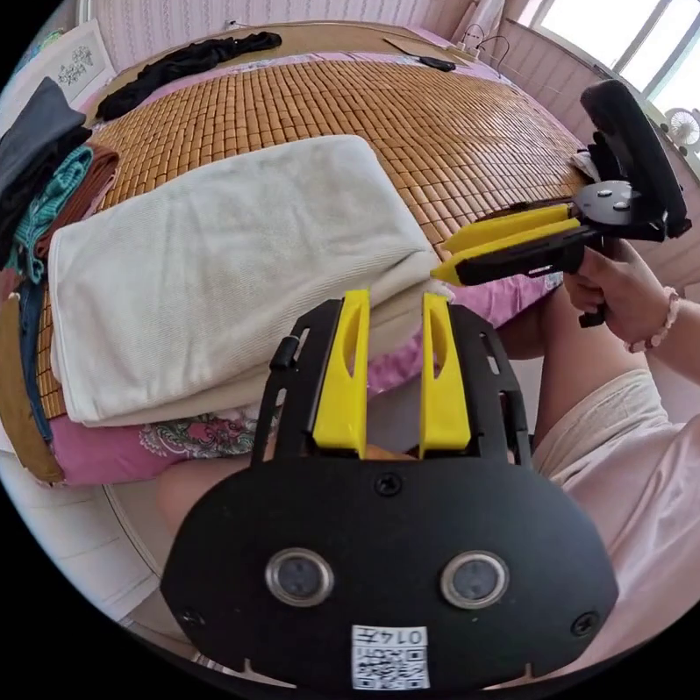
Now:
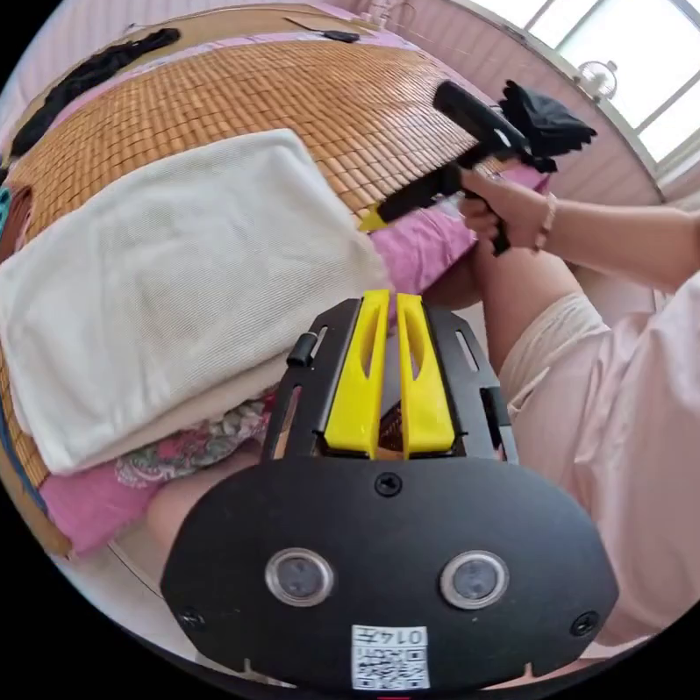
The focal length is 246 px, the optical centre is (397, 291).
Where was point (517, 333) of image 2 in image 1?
[574, 400]
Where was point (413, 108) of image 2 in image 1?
[503, 144]
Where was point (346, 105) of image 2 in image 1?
[438, 134]
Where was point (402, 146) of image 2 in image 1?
[488, 183]
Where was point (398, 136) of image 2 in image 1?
[485, 172]
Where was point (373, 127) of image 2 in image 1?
[461, 160]
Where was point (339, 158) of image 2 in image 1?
[425, 188]
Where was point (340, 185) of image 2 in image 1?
[422, 215]
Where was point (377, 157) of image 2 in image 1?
[462, 191]
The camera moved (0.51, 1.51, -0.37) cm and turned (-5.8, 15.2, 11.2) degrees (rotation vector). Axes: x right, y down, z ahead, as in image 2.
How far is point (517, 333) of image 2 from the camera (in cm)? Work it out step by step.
Same point in image 1: (574, 400)
Lens distortion: too large to triangulate
Depth ≈ 37.6 cm
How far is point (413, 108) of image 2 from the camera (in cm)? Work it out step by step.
Same point in image 1: (503, 144)
Lens distortion: too large to triangulate
Depth ≈ 61.1 cm
